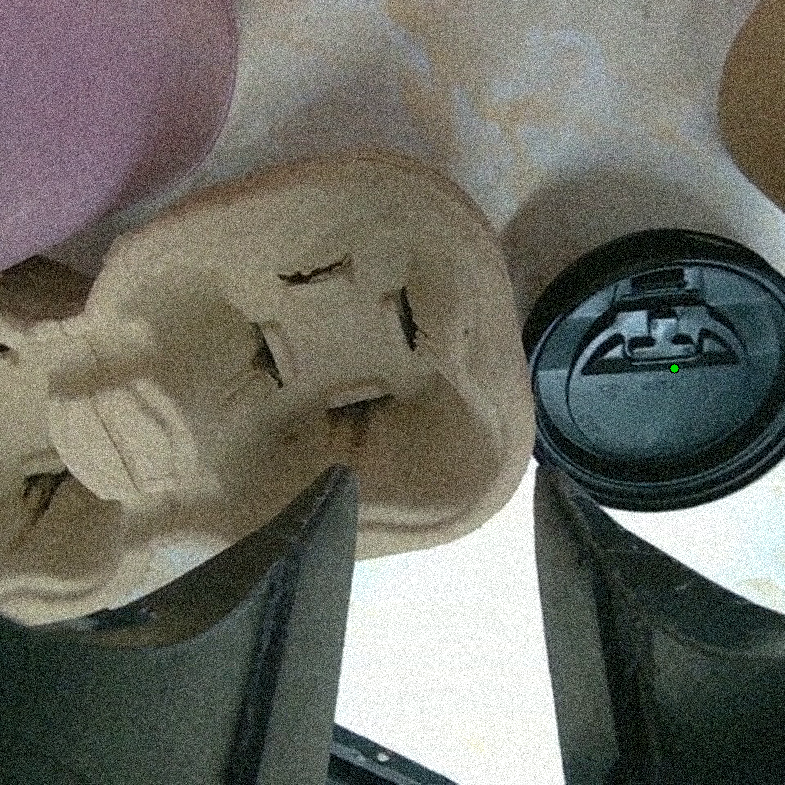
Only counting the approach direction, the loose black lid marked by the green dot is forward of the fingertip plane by 7.0 cm.
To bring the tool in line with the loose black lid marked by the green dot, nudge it right.
